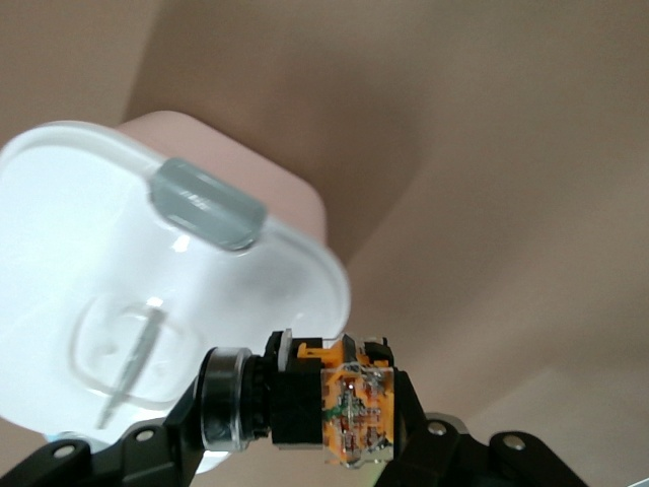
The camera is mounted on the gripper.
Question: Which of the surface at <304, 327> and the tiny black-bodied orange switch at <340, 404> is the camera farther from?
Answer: The surface at <304, 327>.

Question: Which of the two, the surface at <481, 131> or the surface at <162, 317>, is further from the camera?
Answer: The surface at <481, 131>.

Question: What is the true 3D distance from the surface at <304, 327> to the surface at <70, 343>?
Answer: 18.8 centimetres.

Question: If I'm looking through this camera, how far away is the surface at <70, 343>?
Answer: 30.5 centimetres.

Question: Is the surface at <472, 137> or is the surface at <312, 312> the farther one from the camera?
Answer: The surface at <472, 137>.

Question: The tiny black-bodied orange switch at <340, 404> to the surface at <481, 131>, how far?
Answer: 29.9 centimetres.

